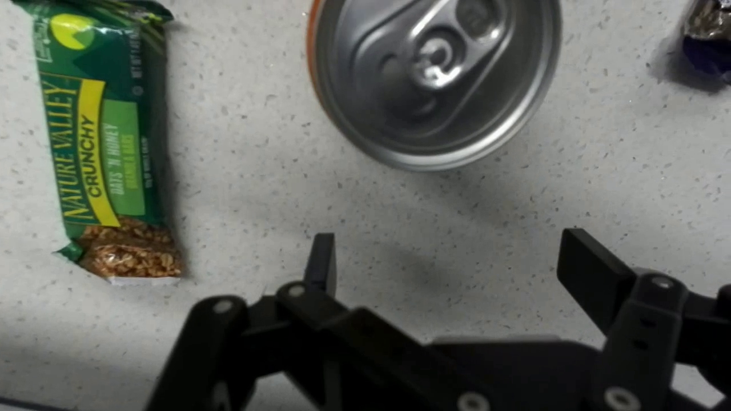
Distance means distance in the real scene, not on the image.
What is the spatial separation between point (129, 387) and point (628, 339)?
291mm

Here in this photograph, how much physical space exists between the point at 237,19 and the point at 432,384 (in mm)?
165

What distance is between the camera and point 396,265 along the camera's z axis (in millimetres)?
243

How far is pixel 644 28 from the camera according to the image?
193 millimetres

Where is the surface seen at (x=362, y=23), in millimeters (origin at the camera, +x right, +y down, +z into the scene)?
(-1, -37, 87)

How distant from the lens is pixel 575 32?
19.1cm

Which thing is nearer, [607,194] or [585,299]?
[585,299]

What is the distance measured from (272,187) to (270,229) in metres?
0.025

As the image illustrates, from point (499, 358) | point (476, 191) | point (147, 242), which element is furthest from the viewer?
point (476, 191)

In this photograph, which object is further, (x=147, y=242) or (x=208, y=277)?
(x=208, y=277)

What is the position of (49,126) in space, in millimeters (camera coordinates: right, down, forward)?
(-129, -30, 169)

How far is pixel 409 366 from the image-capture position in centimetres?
7.8

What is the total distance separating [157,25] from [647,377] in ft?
0.634

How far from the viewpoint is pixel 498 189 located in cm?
22.6

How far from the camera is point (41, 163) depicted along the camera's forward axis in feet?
0.647

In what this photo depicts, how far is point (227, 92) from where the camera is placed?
190 millimetres

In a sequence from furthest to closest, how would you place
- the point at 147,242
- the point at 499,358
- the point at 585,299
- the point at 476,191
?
1. the point at 476,191
2. the point at 147,242
3. the point at 585,299
4. the point at 499,358

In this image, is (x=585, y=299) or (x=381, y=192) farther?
(x=381, y=192)

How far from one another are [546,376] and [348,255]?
0.162m

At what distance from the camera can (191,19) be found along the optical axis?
6.89 inches

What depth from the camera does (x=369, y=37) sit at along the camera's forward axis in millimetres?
88

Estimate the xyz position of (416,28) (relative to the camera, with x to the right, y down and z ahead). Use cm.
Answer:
(1.0, -3.6, 8.8)

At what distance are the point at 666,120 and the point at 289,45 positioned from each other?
7.62 inches
